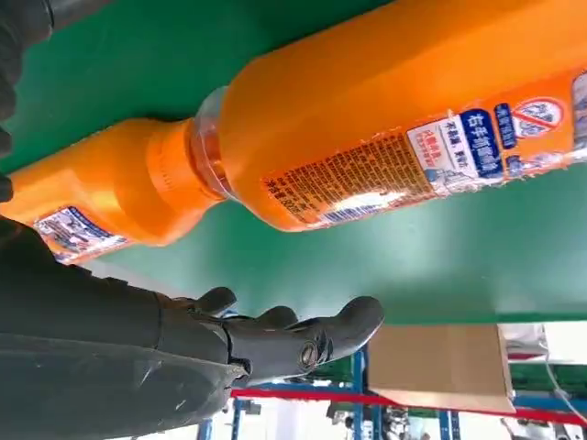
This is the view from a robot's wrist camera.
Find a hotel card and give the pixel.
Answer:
not in frame
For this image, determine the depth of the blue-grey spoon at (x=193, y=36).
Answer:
no blue-grey spoon in view
Checking: how far is the spot at (x=247, y=131) from my camera right now?
Answer:
about 17 centimetres
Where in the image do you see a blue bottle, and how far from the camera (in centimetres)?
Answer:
blue bottle not visible
Say how far the bottles at (x=444, y=119) is from the spot at (x=489, y=149).
Answer:
about 2 centimetres
Which is farther from the spot the photo was taken from, the spot at (x=167, y=171) or the spot at (x=254, y=133)?
Answer:
the spot at (x=167, y=171)
